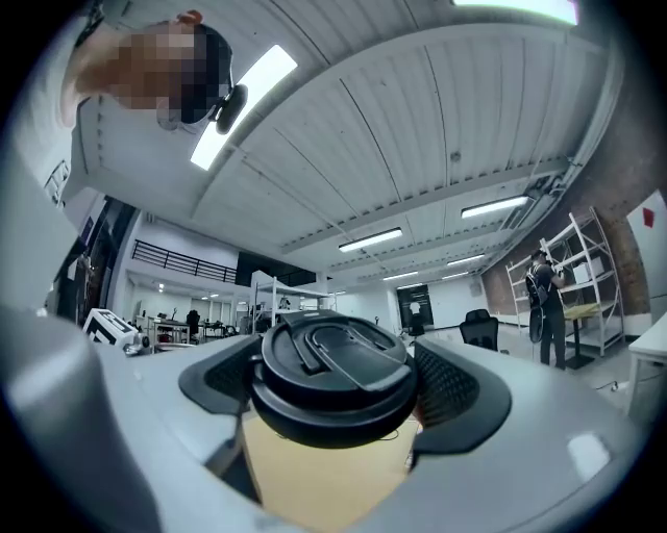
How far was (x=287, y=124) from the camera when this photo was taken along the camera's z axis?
107.6 centimetres

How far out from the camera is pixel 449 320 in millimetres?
4364

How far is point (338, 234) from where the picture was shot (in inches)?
101.42

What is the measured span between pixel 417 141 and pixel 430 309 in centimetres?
503.9

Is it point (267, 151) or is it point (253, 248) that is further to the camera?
point (253, 248)

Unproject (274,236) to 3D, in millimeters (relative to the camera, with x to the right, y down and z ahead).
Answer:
(-1221, -527, 2911)

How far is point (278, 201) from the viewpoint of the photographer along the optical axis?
203.8 centimetres

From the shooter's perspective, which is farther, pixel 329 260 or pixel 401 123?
pixel 329 260

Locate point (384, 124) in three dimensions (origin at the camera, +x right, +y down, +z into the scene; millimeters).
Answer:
(425, -1276, 1123)

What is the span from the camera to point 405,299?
5173mm

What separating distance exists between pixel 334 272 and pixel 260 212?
2.785 meters

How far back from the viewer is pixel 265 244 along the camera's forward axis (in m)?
2.965

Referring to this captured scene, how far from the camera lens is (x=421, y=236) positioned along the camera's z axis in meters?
3.217

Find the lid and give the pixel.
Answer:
(336, 375)

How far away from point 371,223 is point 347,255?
173.4 centimetres

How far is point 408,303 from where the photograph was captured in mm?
5123

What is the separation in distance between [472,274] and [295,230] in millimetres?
5604

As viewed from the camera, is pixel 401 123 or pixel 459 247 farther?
pixel 459 247
